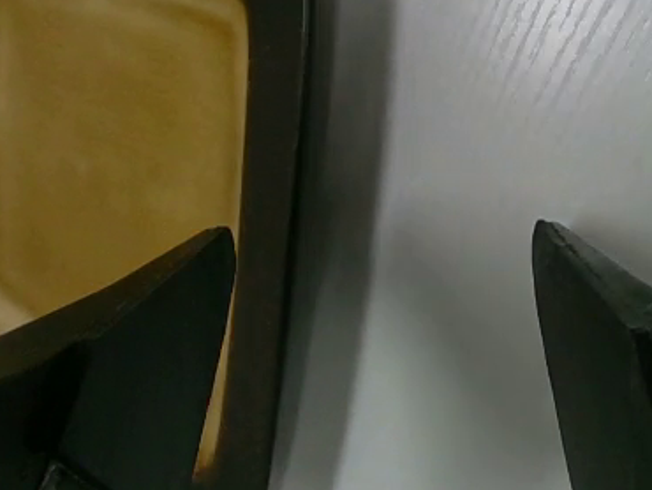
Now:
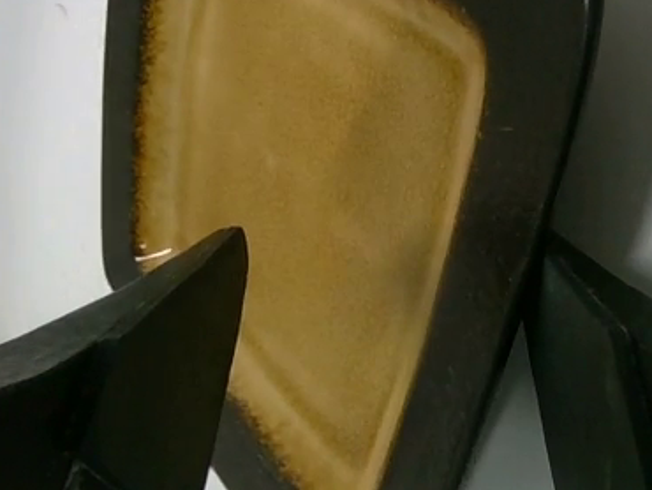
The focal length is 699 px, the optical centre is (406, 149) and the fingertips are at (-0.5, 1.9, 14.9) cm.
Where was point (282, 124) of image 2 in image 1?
[88, 128]
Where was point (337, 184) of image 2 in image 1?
[146, 163]
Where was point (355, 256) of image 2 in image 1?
[170, 218]
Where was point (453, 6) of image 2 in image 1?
out of view
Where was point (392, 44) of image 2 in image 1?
[173, 28]
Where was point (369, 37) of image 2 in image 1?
[153, 27]
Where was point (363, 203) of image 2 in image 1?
[171, 170]
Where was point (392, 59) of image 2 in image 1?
[175, 40]
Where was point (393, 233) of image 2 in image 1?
[200, 185]
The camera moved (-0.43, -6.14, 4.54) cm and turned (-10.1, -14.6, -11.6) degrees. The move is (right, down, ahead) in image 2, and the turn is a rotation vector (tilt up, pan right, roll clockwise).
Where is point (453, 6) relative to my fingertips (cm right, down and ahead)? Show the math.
In image 1: out of view, so can't triangulate
Depth by eye ≈ 13.2 cm
Right of the camera = (x - centre x) * depth / focal length = (453 - 406) * 13.2 / 699 = 0.9 cm
Down from the camera = (y - centre y) * depth / focal length = (6 - 149) * 13.2 / 699 = -2.7 cm
From the fingertips = (right, down, depth) - fingertips = (0.9, -2.7, 13.2) - (-0.5, 1.9, 14.9) = (1.4, -4.6, -1.7) cm
Would the fingertips close on that exact spot? no
